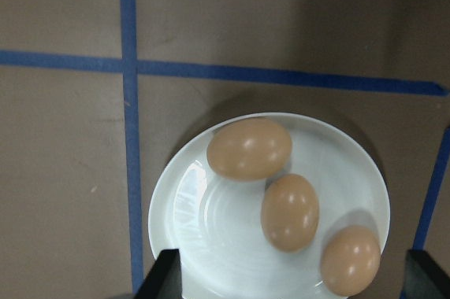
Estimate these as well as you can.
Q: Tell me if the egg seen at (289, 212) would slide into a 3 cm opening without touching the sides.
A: No
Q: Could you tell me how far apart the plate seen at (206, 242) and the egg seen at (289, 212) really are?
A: Around 0.082 m
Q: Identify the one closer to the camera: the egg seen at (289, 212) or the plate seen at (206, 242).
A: The egg
